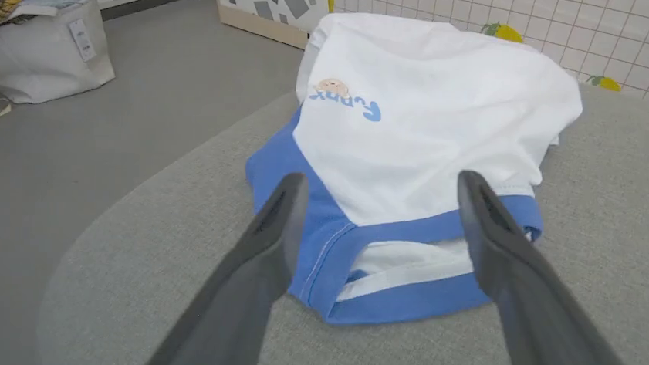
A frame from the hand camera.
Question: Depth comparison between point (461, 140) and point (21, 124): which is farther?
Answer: point (21, 124)

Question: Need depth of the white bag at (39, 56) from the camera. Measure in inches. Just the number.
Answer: 42.9

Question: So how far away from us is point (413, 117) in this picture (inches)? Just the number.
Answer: 11.0

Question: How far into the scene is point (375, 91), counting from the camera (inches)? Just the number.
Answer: 11.6

